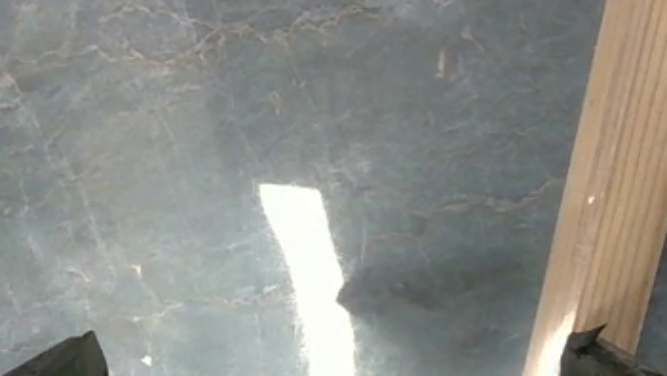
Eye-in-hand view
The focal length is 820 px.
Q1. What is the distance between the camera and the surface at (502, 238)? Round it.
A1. 18cm.

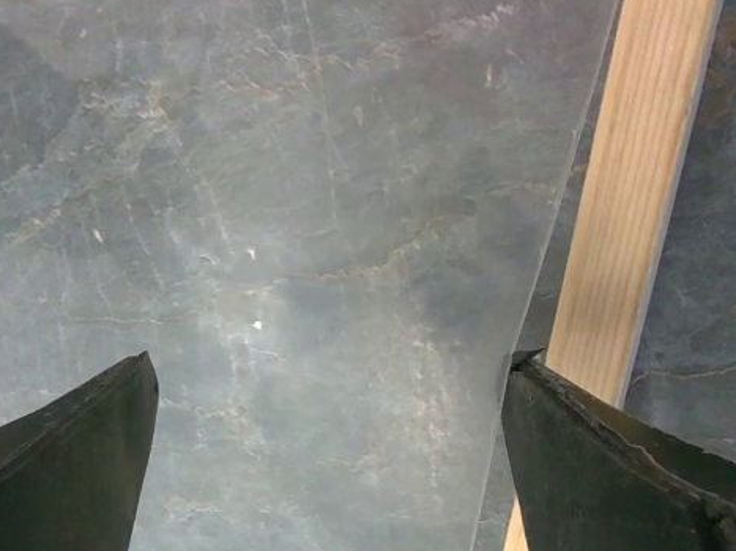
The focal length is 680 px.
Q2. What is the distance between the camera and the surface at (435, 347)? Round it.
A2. 20cm.

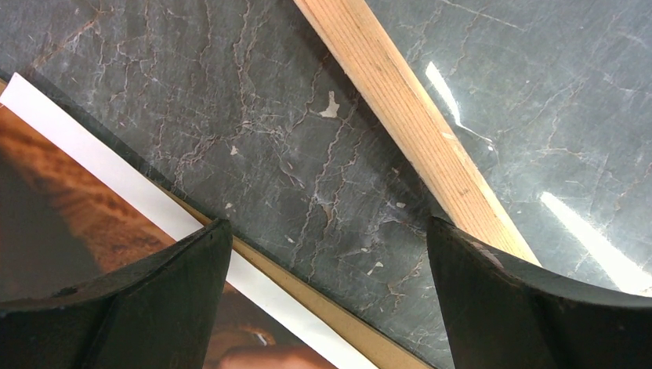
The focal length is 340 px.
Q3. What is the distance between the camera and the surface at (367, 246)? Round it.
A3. 16cm.

